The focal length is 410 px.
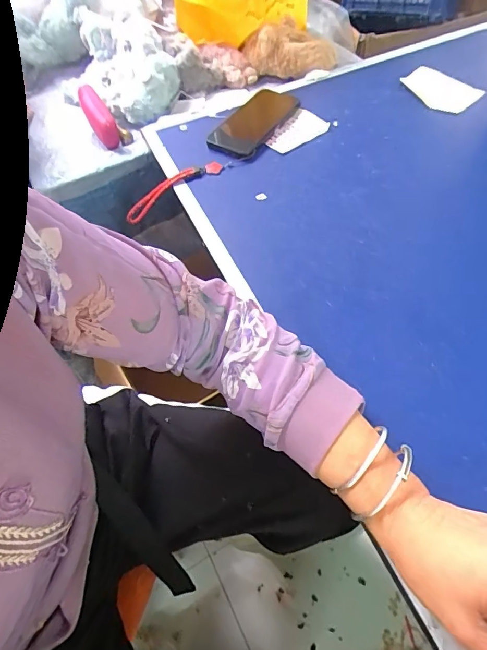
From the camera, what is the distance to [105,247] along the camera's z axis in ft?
0.97

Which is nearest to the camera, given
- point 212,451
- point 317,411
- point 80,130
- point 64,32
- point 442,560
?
point 442,560

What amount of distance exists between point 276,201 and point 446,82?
0.39 meters

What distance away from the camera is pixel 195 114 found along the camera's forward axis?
2.169ft

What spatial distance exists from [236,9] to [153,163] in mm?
291

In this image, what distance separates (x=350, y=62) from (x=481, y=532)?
761mm

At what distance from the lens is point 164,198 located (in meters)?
0.72

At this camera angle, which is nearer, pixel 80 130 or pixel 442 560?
pixel 442 560

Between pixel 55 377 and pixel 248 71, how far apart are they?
2.252ft

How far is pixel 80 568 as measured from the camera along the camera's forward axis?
1.249ft

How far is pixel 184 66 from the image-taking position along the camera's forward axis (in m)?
0.69

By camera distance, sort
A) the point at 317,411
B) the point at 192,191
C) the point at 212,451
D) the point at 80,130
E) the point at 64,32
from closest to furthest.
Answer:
1. the point at 317,411
2. the point at 212,451
3. the point at 192,191
4. the point at 80,130
5. the point at 64,32

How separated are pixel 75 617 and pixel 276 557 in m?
0.52

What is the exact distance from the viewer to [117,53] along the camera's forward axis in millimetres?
721

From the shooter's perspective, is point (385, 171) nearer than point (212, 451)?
No

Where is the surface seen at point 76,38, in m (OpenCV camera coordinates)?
(-0.313, -0.536, 0.775)

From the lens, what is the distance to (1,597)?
0.897ft

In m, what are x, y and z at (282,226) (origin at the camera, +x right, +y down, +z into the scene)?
(0.050, -0.126, 0.529)

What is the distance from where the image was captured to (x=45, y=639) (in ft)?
1.19

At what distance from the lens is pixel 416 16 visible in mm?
1272

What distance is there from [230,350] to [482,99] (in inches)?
24.57

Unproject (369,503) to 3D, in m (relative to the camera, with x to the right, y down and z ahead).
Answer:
(0.091, 0.129, 0.298)

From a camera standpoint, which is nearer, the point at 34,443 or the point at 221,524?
the point at 34,443
